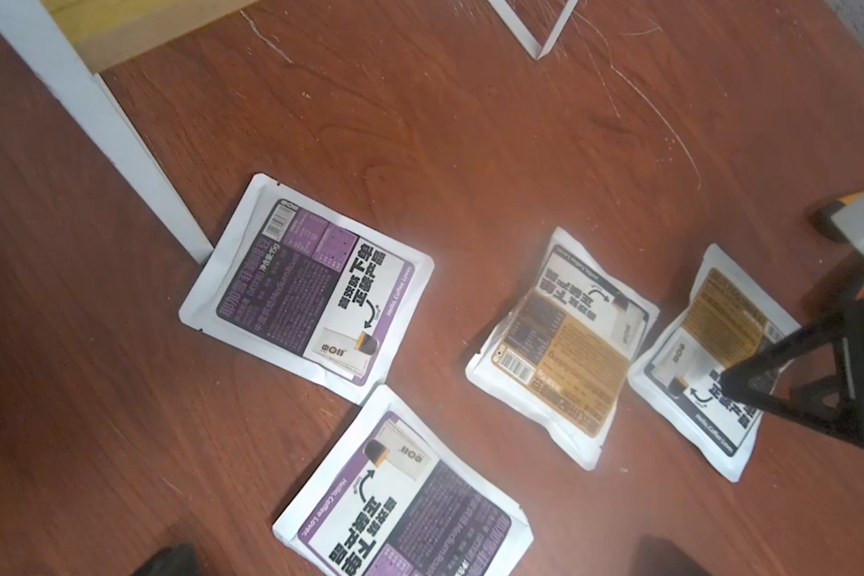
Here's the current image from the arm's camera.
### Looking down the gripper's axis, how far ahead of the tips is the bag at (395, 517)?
11.5 cm

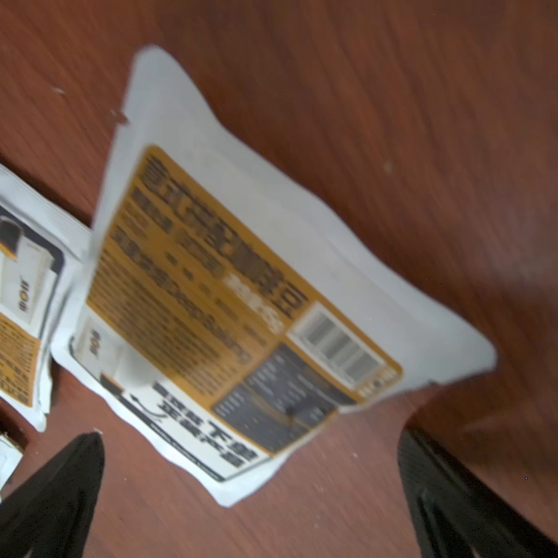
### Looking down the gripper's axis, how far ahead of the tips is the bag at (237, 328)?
1.1 cm

